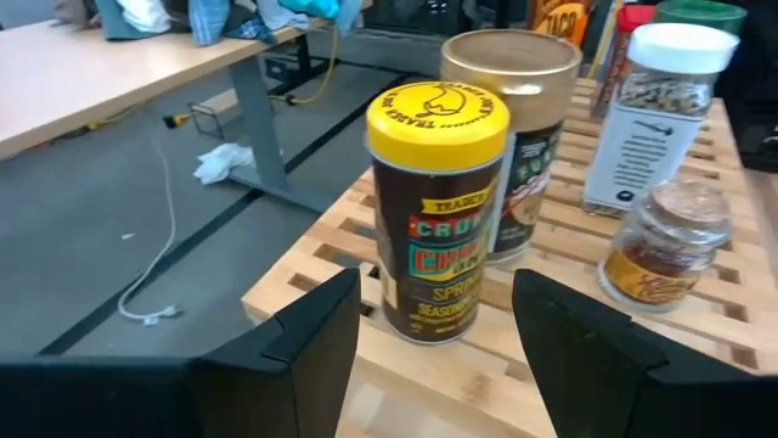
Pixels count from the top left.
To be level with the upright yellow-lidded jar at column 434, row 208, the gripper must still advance 0.036 m.
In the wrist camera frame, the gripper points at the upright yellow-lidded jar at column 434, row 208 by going up.
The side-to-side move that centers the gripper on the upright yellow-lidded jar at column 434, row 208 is 0.005 m right.
